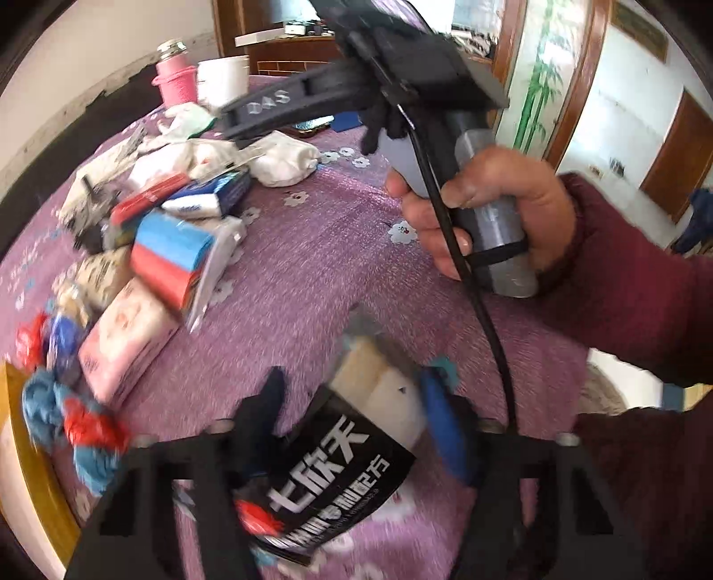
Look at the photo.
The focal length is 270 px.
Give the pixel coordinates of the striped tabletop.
The camera can't see the striped tabletop from here.

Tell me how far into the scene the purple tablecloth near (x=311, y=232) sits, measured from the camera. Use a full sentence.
In this image, the depth of the purple tablecloth near (x=311, y=232) is roughly 20.2 centimeters.

